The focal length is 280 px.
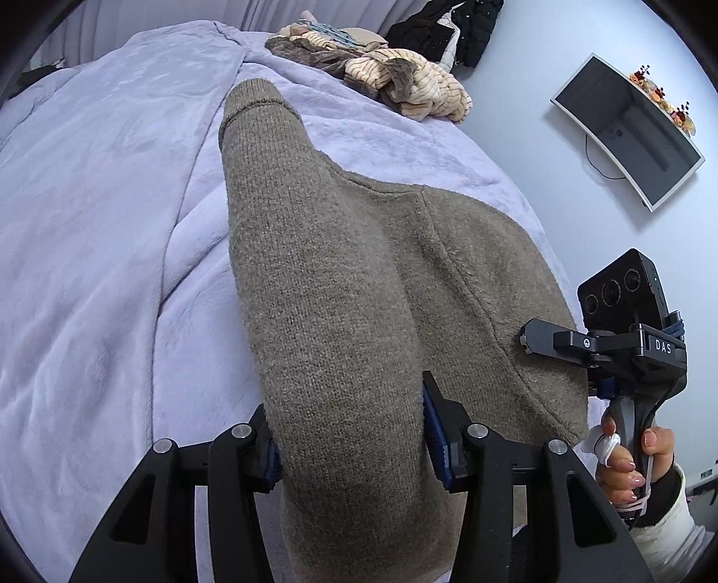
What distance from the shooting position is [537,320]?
0.415 ft

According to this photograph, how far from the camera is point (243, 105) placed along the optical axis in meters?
0.09

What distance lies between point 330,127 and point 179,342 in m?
0.39

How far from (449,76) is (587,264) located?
1029 mm

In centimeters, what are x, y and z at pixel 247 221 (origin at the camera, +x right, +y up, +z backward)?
(-3.8, 2.8, -8.3)

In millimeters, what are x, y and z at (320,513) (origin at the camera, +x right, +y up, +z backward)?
(-12, -62, -65)

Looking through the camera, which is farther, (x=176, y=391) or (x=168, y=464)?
(x=176, y=391)

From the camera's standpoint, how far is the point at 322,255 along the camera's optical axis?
0.08 meters

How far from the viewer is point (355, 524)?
66mm

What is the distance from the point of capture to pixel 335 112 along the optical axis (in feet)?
1.44

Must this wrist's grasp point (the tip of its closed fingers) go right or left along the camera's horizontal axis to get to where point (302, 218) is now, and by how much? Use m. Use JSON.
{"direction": "left", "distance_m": 0.019}

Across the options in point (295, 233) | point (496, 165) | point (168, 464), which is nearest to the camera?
point (168, 464)

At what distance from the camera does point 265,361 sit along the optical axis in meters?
0.07

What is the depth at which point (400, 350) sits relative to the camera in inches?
3.49

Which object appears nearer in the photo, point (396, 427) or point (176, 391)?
point (396, 427)

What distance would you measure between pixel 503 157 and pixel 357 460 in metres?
1.67

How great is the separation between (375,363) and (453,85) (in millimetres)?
852

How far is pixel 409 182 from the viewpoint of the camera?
0.41 metres

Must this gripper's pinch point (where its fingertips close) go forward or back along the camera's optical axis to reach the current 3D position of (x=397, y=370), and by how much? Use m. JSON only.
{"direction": "back", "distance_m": 0.047}

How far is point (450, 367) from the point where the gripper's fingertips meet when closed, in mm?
47

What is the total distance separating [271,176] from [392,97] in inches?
26.53

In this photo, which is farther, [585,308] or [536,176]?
[536,176]

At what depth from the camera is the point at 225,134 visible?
9.5 cm

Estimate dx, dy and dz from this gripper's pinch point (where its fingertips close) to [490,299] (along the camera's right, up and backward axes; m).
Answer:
(0.070, 0.038, -0.009)

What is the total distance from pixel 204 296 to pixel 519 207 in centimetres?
61.7

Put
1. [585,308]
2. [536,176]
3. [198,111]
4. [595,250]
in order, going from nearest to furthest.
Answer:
1. [585,308]
2. [198,111]
3. [595,250]
4. [536,176]

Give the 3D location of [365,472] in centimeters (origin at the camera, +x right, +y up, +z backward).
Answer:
(0.1, -4.6, -6.8)
